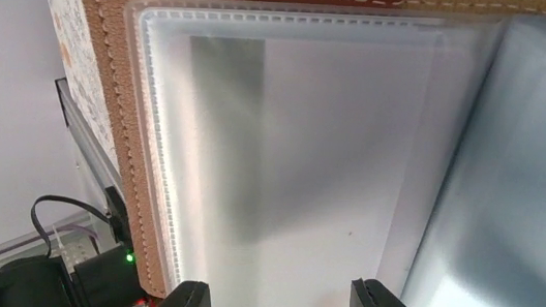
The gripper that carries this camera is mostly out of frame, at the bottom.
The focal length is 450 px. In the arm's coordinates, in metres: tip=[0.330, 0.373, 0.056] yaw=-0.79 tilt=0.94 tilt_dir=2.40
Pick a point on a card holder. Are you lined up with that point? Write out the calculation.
Card holder: at (292, 77)
Going straight down, the gripper lands at: (361, 260)
Error right in the picture ~ -0.006 m
Error up in the picture ~ 0.048 m
Picture right, in the arm's axes = (cos(yaw), sin(yaw)) = (cos(-0.79), sin(-0.79)) = (0.704, -0.710)
Picture up, in the arm's axes = (-sin(yaw), cos(yaw)) = (0.710, 0.704)
Move = error right * picture right + error up * picture up = -0.006 * (0.704, -0.710) + 0.048 * (0.710, 0.704) = (0.030, 0.038) m
New position = tip + move = (0.330, 0.373) + (0.030, 0.038) = (0.360, 0.411) m
Length of the move = sqrt(0.030**2 + 0.038**2) = 0.048 m
Lined up (within 0.02 m)? 0.048 >= 0.02, so no
